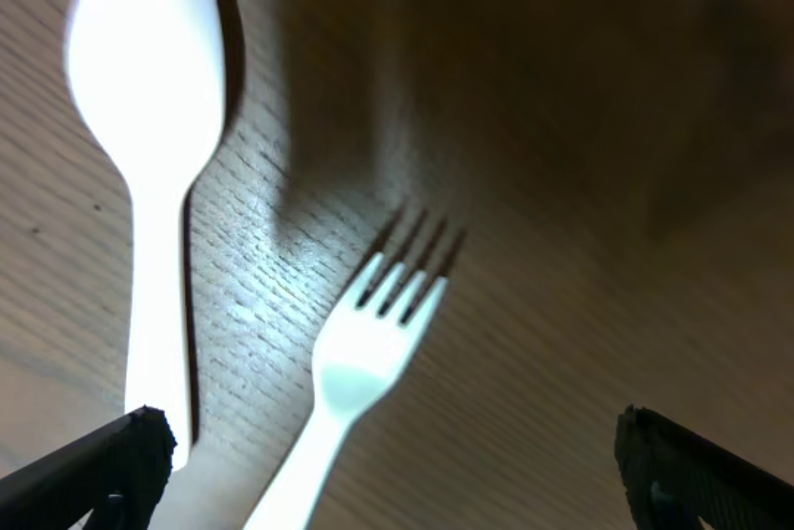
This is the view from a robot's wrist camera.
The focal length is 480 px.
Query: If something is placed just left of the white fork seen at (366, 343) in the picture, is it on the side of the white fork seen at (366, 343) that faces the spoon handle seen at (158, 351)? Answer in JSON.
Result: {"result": "yes"}
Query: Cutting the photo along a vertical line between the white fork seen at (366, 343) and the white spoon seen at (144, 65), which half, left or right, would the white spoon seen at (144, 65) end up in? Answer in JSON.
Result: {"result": "left"}
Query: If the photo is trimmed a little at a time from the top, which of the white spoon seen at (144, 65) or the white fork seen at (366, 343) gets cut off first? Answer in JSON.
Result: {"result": "the white spoon"}
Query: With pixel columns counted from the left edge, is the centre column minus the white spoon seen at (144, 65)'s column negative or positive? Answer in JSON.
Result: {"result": "positive"}
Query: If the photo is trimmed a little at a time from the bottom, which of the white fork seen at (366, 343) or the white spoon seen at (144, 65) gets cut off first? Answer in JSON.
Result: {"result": "the white fork"}
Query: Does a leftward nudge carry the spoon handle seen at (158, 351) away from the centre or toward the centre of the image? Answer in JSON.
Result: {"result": "away from the centre"}
